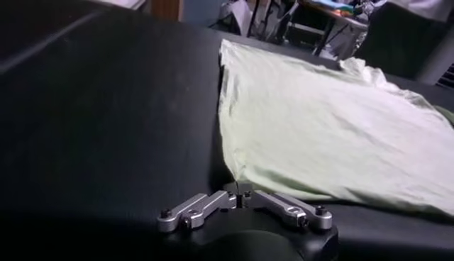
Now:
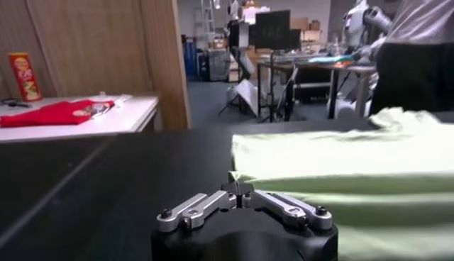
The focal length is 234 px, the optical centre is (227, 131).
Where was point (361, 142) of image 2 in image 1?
[325, 76]
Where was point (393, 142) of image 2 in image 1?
[346, 82]
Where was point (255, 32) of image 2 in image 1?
out of view
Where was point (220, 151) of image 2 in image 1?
[209, 47]
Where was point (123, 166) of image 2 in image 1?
[121, 33]
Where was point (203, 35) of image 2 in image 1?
out of view
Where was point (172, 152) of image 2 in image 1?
[166, 36]
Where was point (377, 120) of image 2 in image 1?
[343, 64]
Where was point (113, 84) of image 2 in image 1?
out of view
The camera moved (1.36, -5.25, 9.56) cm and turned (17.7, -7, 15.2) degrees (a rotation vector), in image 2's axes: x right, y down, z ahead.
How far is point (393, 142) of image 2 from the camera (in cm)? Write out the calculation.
In image 1: (346, 82)
Lens distortion: small
Without the rotation = (346, 82) rotated by (-17.7, 7, -15.2) degrees = (370, 119)
Parallax in x = 370 - 393 = -23 px
Pixels from centre = 370 - 227 = 143 px
Depth = (focal length * move right - pixels from centre * move ahead) / parallax = (234 * 1.36 - 143 * 9.56) / (-23) = (318.24 - 1367.08) / (-23) = -1048.84 / (-23) = 45.6 cm
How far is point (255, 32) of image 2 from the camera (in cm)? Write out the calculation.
In image 1: out of view, so can't triangulate
Depth by eye: about 219.4 cm
